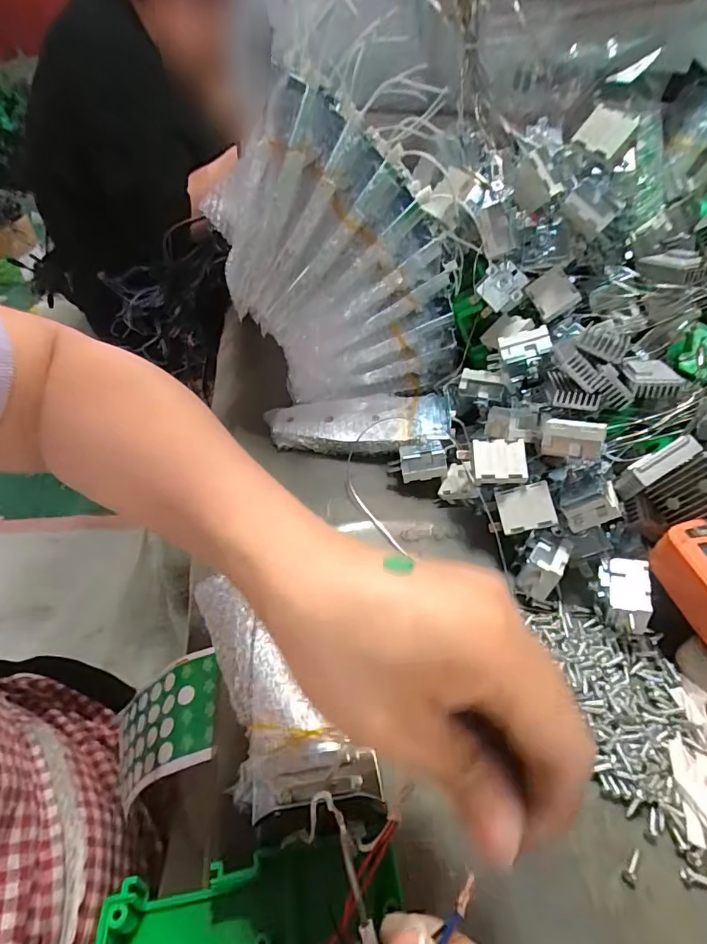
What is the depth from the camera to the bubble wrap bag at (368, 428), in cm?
41.7
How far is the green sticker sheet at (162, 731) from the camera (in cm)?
27.6
